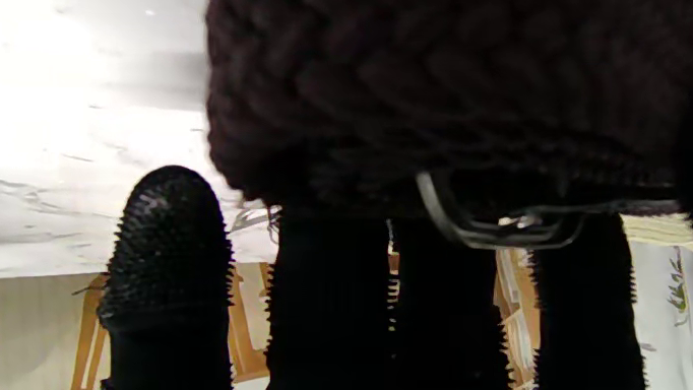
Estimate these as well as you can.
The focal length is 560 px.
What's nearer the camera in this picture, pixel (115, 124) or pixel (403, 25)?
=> Pixel (403, 25)
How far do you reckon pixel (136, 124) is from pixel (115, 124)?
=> 5 millimetres
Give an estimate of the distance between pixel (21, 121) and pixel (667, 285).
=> 1319 millimetres
